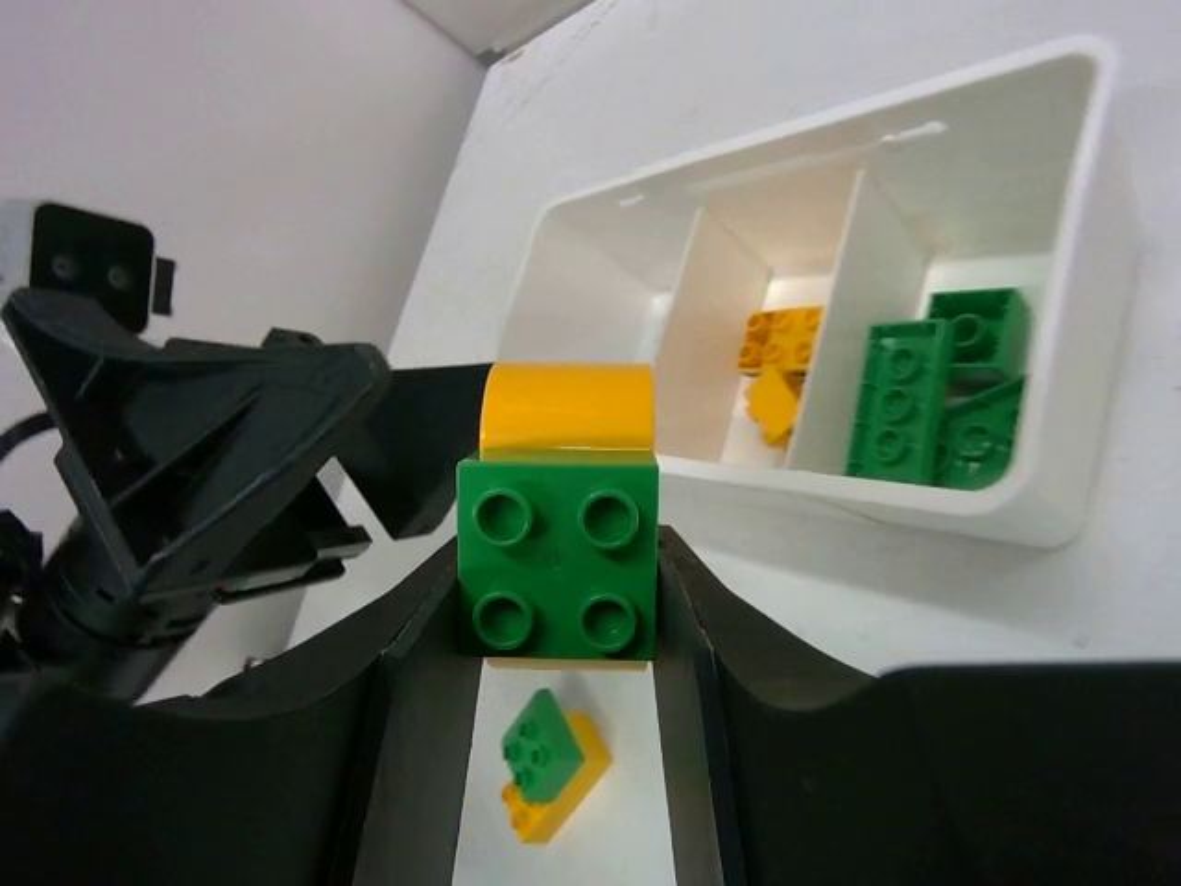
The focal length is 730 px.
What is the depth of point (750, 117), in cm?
44.3
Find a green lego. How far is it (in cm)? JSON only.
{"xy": [905, 379], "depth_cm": 26.4}
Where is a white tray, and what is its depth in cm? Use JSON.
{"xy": [978, 176], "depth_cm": 26.0}
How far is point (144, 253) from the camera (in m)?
0.268
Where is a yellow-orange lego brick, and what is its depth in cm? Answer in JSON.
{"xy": [539, 405], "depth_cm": 13.1}
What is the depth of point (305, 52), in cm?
74.4
